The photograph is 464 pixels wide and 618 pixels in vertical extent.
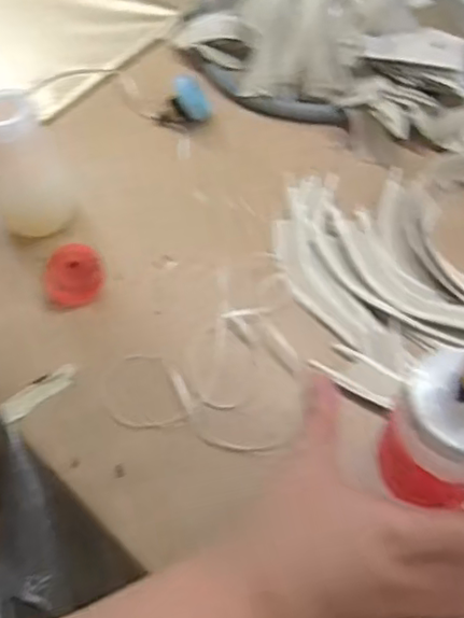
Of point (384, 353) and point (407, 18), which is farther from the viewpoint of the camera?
point (407, 18)

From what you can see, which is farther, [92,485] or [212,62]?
[212,62]

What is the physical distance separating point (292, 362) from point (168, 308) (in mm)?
100

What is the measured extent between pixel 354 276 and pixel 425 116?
17.1 centimetres

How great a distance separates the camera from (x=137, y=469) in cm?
45.5

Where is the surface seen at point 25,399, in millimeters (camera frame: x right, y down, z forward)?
(-146, 62, 475)

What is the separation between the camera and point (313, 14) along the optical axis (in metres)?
0.574

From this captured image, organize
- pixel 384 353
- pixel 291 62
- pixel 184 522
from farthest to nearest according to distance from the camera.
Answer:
1. pixel 291 62
2. pixel 384 353
3. pixel 184 522

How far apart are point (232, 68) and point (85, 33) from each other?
16.7 centimetres

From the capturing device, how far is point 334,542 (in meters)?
0.310

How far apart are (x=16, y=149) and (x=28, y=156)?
0.011 m

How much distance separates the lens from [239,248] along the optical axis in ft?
1.765

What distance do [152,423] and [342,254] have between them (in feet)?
0.627

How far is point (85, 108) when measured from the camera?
61.9 cm

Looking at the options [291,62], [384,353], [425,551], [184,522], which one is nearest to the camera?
[425,551]

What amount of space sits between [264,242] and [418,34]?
27.0 centimetres

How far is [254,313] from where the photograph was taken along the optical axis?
19.64 inches

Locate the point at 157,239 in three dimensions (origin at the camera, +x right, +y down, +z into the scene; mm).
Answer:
(-61, -58, 543)

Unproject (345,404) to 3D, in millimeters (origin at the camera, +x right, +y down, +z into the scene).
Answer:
(74, 60, 469)

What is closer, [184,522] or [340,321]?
[184,522]

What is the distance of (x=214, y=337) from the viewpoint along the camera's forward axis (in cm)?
49.5

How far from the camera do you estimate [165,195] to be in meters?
0.561

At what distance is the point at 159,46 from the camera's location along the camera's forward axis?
0.651 m
